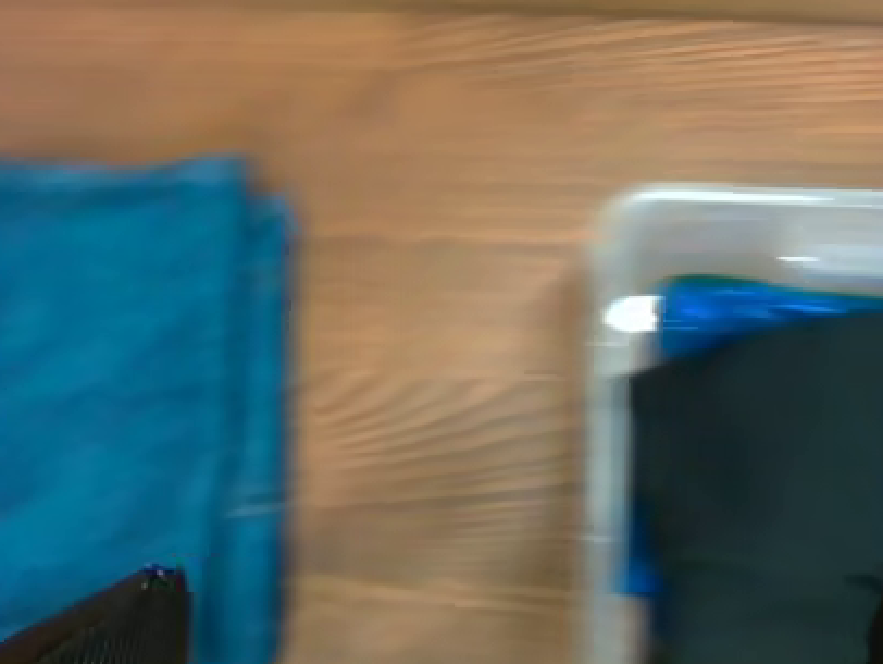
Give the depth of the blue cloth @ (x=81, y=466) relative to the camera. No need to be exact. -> I'd estimate 39 cm.
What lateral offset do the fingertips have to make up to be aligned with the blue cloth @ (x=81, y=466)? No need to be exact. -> It comes to 24 cm to the left.
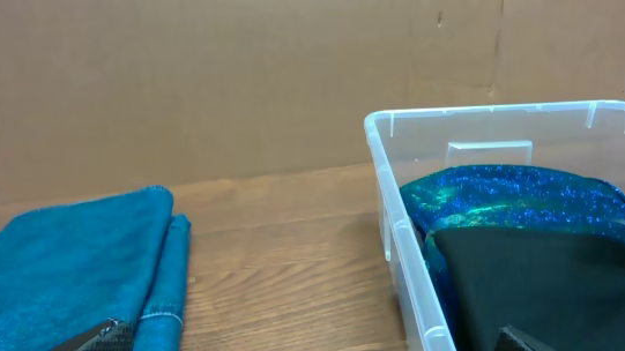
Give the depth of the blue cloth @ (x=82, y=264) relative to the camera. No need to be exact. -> I'd estimate 34 cm.
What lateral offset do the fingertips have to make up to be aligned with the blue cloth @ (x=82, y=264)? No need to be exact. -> It comes to 21 cm to the left.
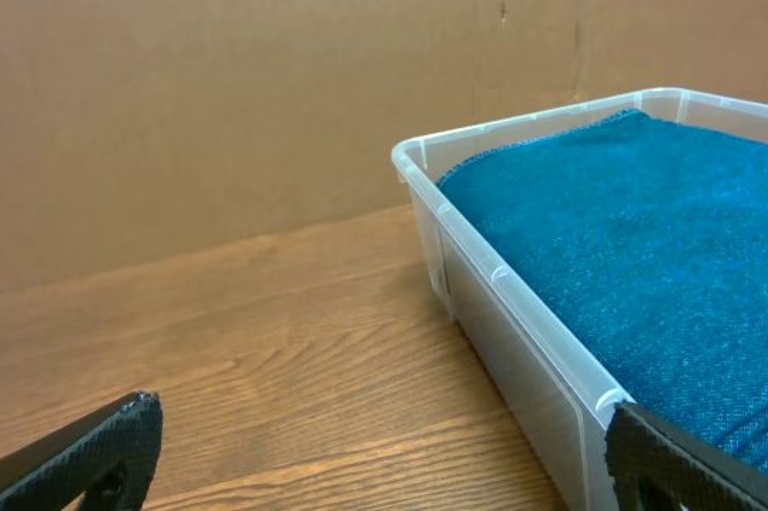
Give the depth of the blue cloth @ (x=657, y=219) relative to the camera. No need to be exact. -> I'd estimate 25 cm.
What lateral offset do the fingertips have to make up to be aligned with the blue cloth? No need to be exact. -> It comes to 15 cm to the right.
